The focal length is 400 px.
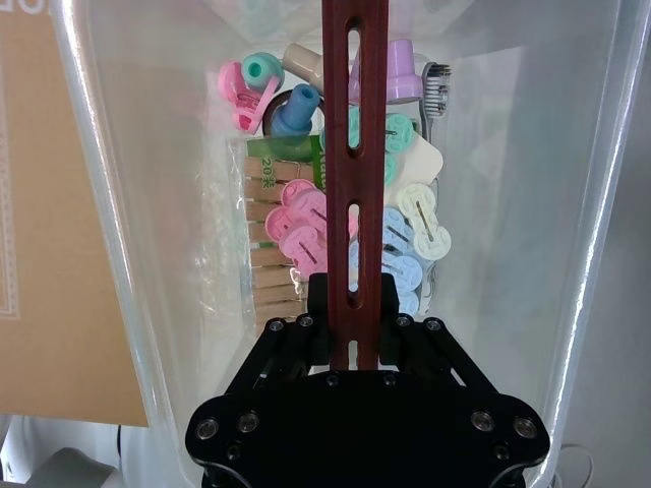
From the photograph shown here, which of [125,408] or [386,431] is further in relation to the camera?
[125,408]

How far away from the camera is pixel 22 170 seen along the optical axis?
447mm

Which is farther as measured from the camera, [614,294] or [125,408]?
[614,294]

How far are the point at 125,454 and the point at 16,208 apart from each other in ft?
1.52

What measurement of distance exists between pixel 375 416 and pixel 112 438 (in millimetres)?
728

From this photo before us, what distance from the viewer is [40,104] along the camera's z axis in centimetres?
43.1

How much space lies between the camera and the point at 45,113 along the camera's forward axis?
0.43 m

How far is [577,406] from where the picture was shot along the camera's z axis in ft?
3.48

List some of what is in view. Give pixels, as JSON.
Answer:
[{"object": "slotted handle", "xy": [355, 153]}]

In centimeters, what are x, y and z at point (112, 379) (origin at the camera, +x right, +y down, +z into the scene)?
(-26.6, 17.0, 49.9)

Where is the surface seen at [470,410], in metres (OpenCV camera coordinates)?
(0.041, 0.047, 0.112)

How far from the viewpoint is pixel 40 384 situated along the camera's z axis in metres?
0.50

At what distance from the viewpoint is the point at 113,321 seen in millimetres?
483

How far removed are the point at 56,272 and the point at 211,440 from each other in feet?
1.53

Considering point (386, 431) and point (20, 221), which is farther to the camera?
point (20, 221)

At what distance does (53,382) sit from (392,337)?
0.53 metres

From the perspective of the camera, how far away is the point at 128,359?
494mm

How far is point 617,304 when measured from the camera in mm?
995
